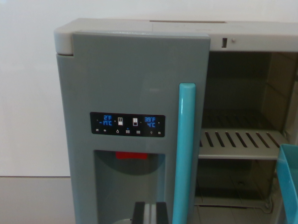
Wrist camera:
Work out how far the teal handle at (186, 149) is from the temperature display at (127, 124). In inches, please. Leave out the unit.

2.9

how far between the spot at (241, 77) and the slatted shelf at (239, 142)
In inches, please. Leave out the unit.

5.8

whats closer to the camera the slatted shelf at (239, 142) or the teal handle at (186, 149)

teal handle

